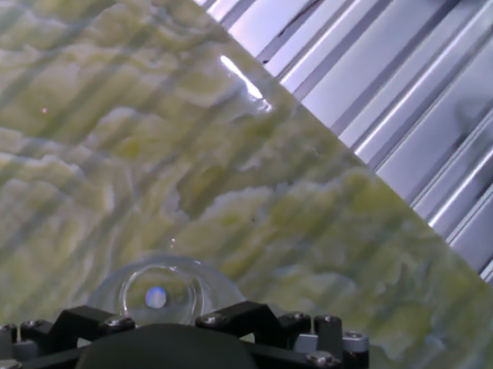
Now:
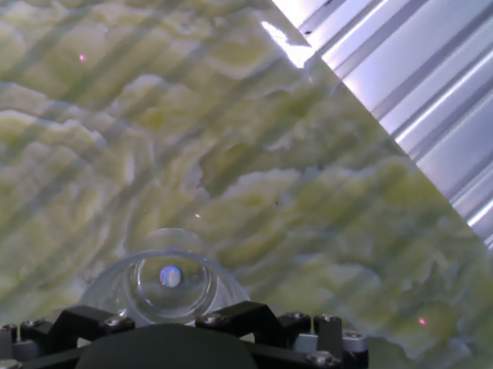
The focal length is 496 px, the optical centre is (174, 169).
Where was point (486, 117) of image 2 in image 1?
[431, 126]
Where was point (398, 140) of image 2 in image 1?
[357, 153]
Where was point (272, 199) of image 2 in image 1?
[249, 217]
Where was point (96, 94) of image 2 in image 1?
[72, 128]
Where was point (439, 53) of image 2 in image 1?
[383, 72]
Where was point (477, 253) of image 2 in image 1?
[440, 252]
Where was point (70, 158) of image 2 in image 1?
[49, 192]
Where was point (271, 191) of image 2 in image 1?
[247, 209]
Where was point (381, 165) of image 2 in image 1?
[344, 177]
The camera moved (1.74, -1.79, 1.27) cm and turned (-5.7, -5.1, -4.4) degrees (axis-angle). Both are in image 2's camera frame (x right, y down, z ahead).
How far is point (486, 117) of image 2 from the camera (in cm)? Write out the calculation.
Match in image 1: (431, 126)
Lens distortion: small
With the camera's turn undone = (431, 126) rotated by (5.7, 5.1, 4.4) degrees = (498, 95)
Shift in y = 95 − 117 = -22 px
Pixels from centre = 95 − 169 = -74 px
Depth = (focal length × move down − pixels from centre × move ahead) / shift = (496 × (-1.79) − (-74) × 1.27) / (-22) = (-887.84 − (-93.98)) / (-22) = -793.86 / (-22) = 36.1 cm
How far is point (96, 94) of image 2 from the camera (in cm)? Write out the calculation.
Match in image 1: (72, 128)
Lens distortion: small
With the camera's turn undone = (72, 128) rotated by (5.7, 5.1, 4.4) degrees = (122, 73)
Shift in x = 122 − 96 = 26 px
Pixels from centre = 122 − 174 = -52 px
Depth = (focal length × move right − pixels from centre × move ahead) / shift = (496 × 1.74 − (-52) × 1.27) / 26 = (863.04 − (-66.04)) / 26 = 929.08 / 26 = 35.7 cm
